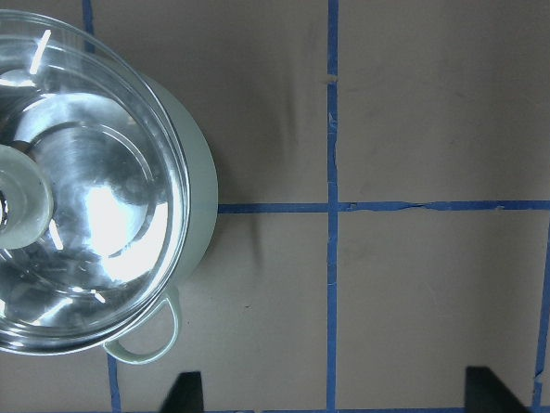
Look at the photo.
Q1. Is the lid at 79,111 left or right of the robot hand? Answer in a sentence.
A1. To grasp the lid at 79,111, the jaws have to slide left.

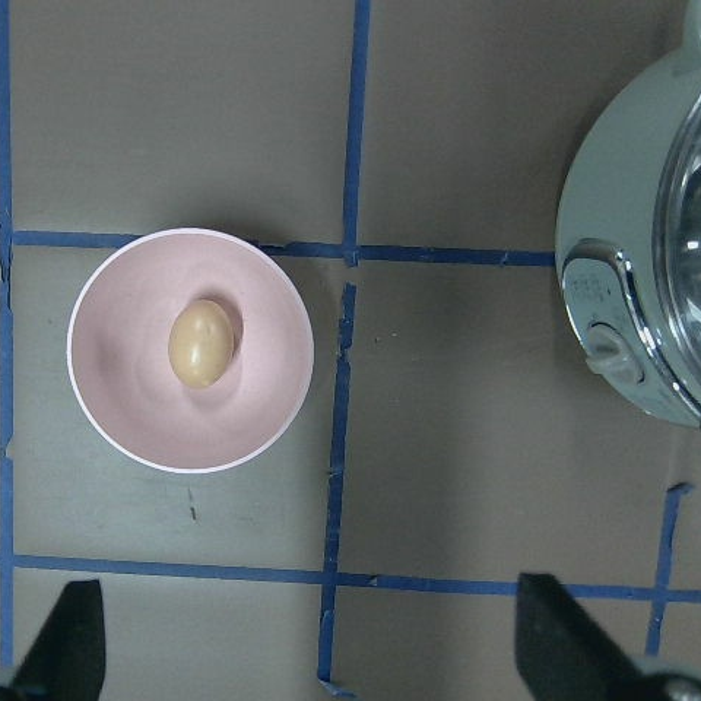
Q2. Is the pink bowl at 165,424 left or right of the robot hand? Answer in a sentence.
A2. To grasp the pink bowl at 165,424, the jaws have to slide left.

